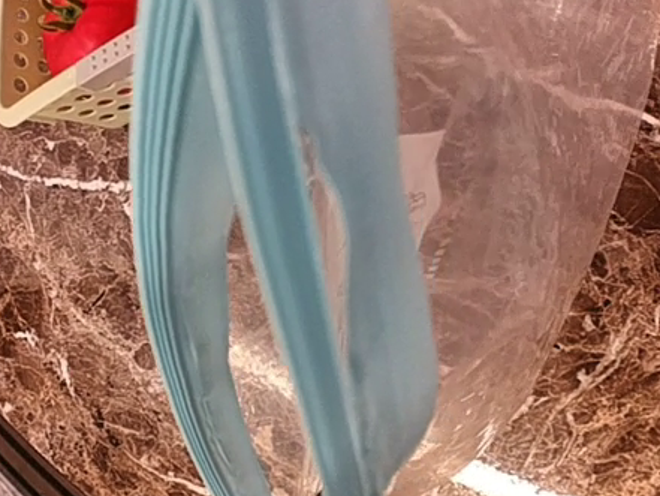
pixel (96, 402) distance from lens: 29.4 cm.
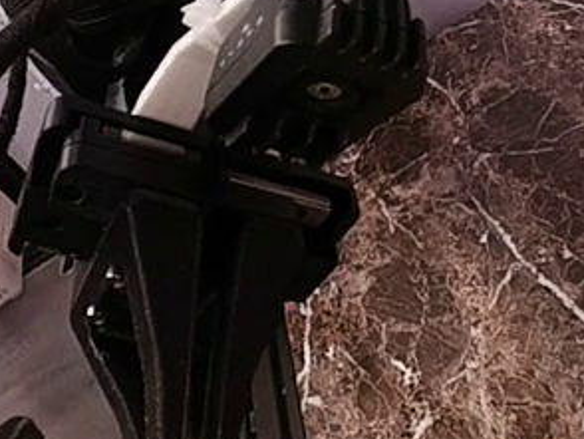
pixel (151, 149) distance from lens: 18.2 cm.
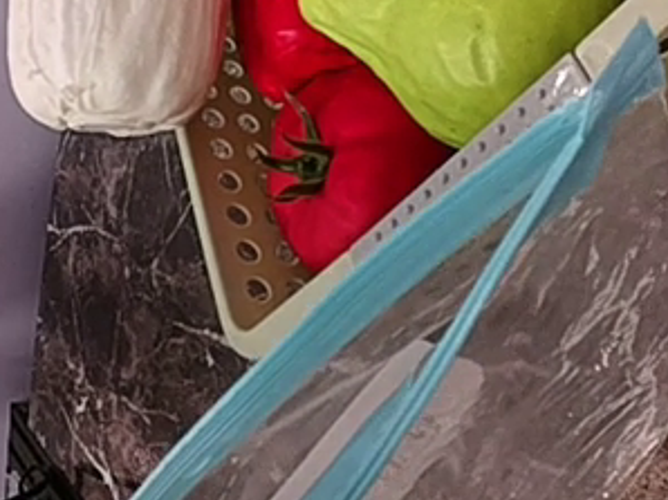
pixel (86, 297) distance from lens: 56.0 cm.
